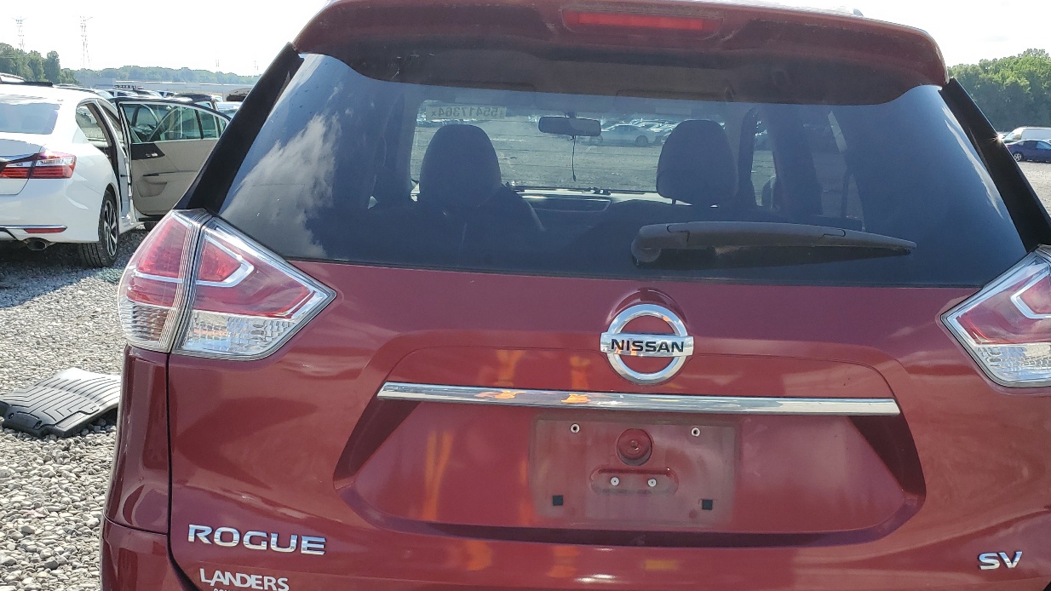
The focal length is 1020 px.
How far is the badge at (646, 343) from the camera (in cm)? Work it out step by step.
Endpoints: (600, 343), (693, 343)
True span ≈ 13.1 cm
Span in the image = 693 − 600 = 93 px
Distance = focal length × true span / span in the image = 1020 × 13.1 / 93 = 143.7 cm
